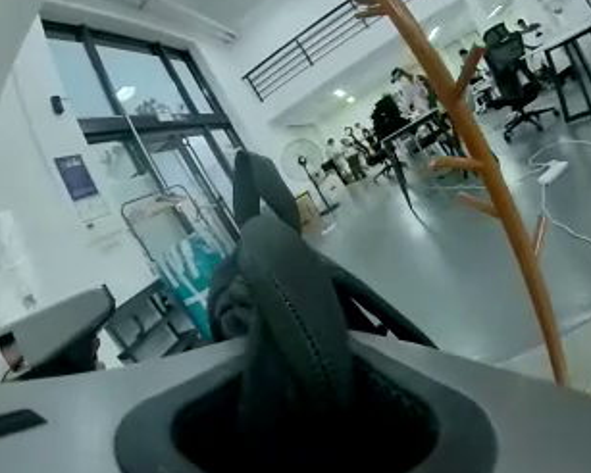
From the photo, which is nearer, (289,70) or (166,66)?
(166,66)

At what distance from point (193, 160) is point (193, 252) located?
2.686m

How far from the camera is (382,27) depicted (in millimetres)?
4693

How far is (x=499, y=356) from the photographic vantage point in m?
0.883

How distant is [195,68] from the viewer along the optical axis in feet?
17.035

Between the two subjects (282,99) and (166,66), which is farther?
(282,99)

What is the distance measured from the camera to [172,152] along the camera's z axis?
404.6cm

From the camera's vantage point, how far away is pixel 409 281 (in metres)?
1.773

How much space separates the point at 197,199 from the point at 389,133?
2.813 m

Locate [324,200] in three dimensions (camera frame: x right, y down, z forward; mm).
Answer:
(534, -652, 5311)

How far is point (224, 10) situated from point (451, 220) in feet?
20.689

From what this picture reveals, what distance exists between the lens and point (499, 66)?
213.0cm

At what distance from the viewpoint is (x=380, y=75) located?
5.073 meters

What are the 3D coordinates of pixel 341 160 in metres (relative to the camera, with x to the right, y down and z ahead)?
(0.913, -1.490, 5.526)

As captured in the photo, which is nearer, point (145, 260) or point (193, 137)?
point (145, 260)

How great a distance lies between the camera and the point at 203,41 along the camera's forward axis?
5.154m

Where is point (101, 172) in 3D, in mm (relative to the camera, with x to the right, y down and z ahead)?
(-1966, -590, 2587)

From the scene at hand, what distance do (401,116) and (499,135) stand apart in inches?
54.89

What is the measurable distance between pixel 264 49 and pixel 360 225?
15.838 ft

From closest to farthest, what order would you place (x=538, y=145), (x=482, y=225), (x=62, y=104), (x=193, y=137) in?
(x=482, y=225) < (x=538, y=145) < (x=62, y=104) < (x=193, y=137)

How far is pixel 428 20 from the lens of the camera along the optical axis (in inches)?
172.62

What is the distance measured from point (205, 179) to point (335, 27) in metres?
4.118

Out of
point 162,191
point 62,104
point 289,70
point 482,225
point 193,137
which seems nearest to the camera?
point 482,225
